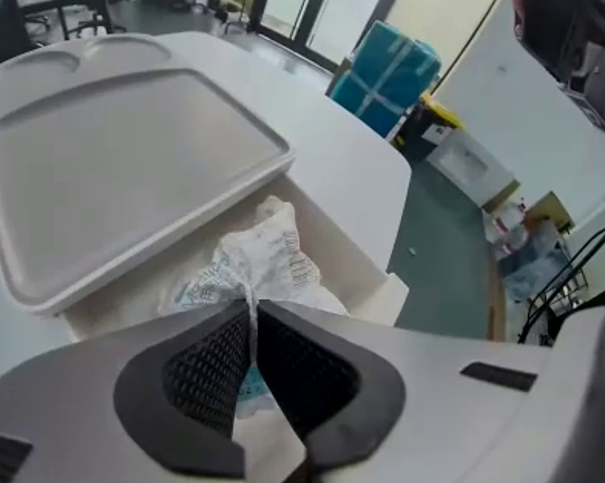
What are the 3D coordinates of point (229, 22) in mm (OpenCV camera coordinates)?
(-774, -2646, 1917)

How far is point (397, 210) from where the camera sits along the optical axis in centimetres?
32.7

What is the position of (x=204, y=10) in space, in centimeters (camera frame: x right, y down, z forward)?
(-130.8, -342.1, 213.9)

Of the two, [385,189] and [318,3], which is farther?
[318,3]

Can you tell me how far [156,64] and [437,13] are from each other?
9.781 ft

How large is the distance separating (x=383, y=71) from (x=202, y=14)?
3.069m

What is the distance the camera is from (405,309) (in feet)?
4.212

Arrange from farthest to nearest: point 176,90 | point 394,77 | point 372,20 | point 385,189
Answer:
point 372,20, point 394,77, point 385,189, point 176,90

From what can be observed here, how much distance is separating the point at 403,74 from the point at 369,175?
1.479 meters

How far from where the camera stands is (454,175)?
2.168 meters

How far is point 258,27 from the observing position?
2.257m

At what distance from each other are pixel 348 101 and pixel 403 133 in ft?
2.478

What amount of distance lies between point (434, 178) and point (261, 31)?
285.0cm

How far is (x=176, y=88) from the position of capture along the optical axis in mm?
154

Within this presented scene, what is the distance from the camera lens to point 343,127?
372 millimetres

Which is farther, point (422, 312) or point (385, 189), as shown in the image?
point (422, 312)

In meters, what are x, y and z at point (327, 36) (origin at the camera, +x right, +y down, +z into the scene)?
(0.446, -2.425, 2.158)

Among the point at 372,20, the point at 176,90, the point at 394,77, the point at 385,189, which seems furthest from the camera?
the point at 372,20

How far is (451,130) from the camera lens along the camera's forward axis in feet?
5.691

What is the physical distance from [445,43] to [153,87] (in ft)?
9.728

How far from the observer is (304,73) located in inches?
86.92

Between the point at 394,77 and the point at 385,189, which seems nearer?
the point at 385,189

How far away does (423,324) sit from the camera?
1290 millimetres
